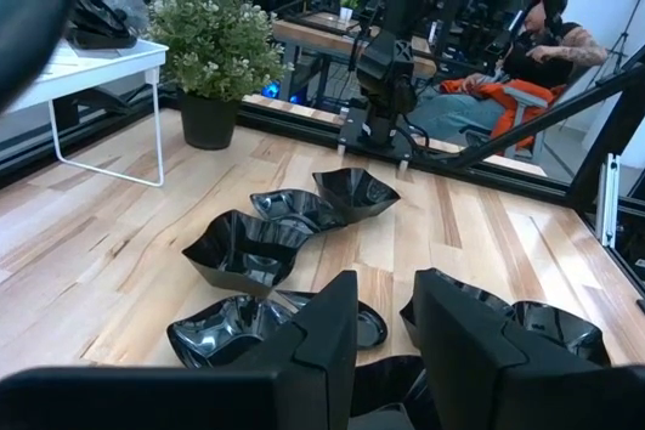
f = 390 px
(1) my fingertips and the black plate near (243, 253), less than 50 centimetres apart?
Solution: Yes.
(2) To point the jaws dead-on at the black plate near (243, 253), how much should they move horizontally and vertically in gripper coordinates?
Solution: Left 11.7 centimetres / down 10.3 centimetres.
